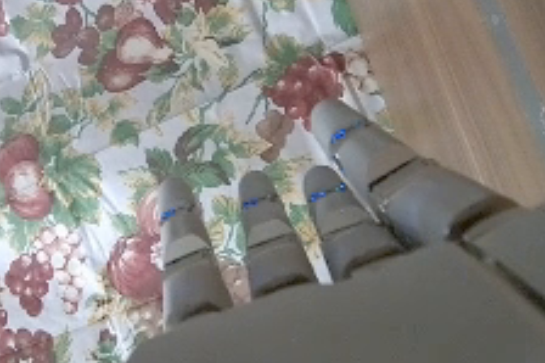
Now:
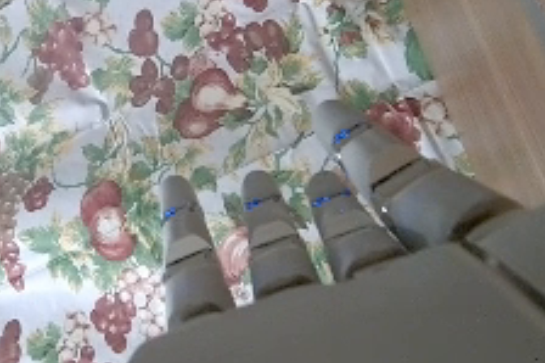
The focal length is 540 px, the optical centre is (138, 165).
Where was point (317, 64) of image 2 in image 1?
[245, 17]
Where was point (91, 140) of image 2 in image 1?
[9, 92]
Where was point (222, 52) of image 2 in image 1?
[149, 2]
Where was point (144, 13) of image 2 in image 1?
out of view
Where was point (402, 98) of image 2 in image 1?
[328, 52]
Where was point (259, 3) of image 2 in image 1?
out of view
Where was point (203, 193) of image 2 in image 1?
[124, 148]
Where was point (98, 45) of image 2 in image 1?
out of view
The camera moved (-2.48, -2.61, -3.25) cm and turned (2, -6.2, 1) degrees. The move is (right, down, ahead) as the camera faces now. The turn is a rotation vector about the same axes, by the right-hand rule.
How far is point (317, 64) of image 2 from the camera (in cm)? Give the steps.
In image 1: (245, 17)
Lens distortion: small, but non-square pixels can throw off triangulation
Estimated depth ≈ 60.4 cm
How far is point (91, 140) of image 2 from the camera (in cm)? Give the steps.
In image 1: (9, 92)
Lens distortion: small, but non-square pixels can throw off triangulation
Estimated depth ≈ 69.8 cm
